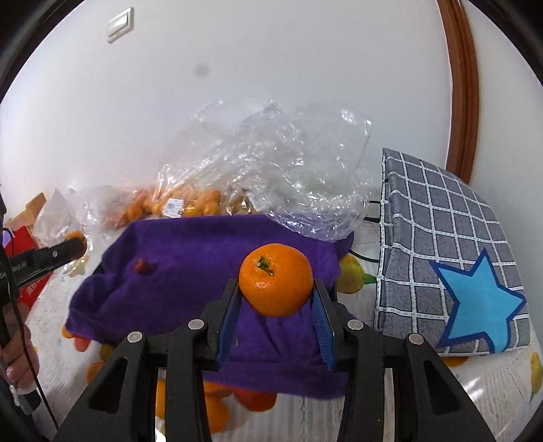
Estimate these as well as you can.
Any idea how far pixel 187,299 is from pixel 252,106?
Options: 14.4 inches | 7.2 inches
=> 14.4 inches
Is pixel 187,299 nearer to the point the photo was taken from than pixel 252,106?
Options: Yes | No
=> Yes
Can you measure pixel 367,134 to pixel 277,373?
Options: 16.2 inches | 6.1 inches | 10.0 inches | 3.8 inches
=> 10.0 inches
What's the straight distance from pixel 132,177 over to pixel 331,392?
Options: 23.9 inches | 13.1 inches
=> 23.9 inches
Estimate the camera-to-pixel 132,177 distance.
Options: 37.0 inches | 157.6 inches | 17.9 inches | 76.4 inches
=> 17.9 inches
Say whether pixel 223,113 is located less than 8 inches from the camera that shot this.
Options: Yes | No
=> No
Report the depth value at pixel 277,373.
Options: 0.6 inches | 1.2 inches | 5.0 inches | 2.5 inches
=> 5.0 inches
